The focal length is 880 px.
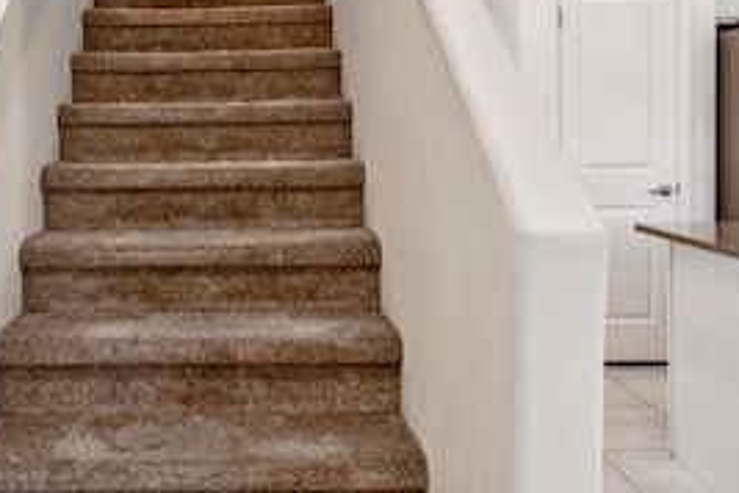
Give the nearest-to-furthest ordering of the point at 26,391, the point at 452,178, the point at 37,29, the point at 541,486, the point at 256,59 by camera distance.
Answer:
the point at 541,486 → the point at 452,178 → the point at 26,391 → the point at 37,29 → the point at 256,59

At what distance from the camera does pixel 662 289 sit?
4798mm

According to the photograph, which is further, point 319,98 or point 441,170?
point 319,98

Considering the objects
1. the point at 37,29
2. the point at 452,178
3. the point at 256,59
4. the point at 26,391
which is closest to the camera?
the point at 452,178

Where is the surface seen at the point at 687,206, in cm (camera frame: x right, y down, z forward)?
(159, -23, 483)

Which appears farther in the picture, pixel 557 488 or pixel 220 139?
pixel 220 139

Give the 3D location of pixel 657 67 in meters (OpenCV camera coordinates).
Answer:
(1.43, -0.93, 4.70)

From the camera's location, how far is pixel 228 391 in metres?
2.08

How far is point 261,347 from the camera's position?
6.75 feet

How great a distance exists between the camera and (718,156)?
4.81 meters

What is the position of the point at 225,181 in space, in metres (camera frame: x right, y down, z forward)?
(-0.43, -0.19, 2.53)

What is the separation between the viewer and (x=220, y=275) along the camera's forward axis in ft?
7.55

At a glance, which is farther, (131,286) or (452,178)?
(131,286)

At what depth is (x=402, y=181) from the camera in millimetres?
2056

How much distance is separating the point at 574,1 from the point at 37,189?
3176mm

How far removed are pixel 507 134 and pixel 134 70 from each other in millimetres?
1907

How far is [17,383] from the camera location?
2.00 meters

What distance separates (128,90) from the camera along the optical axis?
2954 mm

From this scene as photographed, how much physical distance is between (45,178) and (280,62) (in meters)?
0.94

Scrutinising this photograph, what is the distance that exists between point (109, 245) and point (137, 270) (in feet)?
0.34

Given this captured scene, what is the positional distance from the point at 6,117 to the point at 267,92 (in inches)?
43.1

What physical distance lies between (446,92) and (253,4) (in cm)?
200

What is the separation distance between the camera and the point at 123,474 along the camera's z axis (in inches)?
70.3
